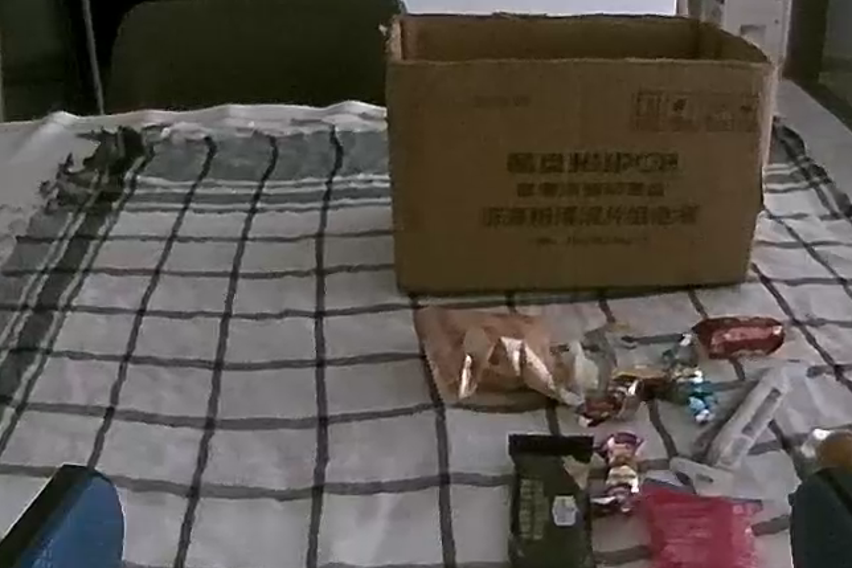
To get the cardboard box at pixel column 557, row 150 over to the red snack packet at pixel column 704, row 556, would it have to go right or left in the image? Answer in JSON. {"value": "right"}
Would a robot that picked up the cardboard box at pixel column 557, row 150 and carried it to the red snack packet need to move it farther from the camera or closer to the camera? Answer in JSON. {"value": "closer"}
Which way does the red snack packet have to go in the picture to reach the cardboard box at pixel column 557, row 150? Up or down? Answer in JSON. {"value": "up"}
